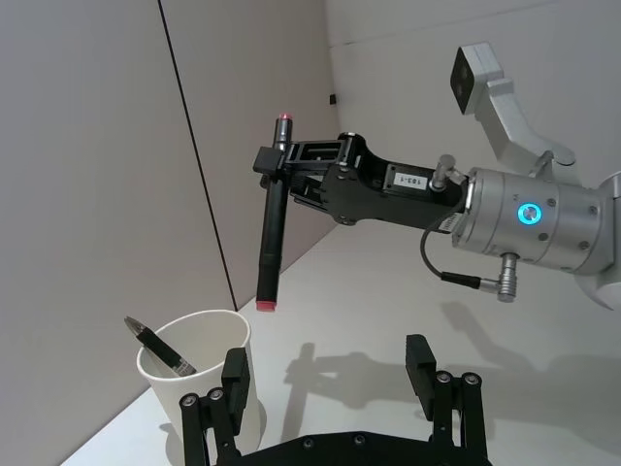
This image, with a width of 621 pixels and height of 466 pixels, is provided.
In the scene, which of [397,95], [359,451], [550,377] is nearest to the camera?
[359,451]

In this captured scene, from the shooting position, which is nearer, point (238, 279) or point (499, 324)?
point (499, 324)

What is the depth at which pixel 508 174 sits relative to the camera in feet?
0.807

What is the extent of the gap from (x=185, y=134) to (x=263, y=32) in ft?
0.736

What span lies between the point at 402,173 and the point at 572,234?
0.109m

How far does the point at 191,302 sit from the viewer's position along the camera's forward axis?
18.97 inches

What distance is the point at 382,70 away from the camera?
2.283ft

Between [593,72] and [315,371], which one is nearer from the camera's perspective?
[315,371]

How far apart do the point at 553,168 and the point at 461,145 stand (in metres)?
0.454

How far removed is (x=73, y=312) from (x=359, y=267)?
40.5 centimetres

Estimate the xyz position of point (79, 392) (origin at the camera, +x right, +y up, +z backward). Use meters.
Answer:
(-0.223, -0.159, -0.362)

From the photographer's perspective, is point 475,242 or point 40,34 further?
point 40,34

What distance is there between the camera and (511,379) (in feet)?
1.205

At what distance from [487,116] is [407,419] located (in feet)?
0.884

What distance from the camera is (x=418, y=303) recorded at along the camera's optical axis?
0.507 metres

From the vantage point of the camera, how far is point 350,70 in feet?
2.374

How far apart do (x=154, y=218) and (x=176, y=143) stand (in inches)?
3.68

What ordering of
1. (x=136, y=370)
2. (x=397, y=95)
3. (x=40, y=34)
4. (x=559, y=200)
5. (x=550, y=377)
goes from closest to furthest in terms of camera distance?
1. (x=559, y=200)
2. (x=40, y=34)
3. (x=550, y=377)
4. (x=136, y=370)
5. (x=397, y=95)

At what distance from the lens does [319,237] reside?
75.7 cm

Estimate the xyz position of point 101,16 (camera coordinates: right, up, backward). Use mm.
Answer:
(-202, 202, -363)

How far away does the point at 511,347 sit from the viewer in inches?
16.06

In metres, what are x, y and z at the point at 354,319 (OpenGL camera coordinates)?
(0.055, -0.120, -0.495)

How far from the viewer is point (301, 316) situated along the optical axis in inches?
20.41
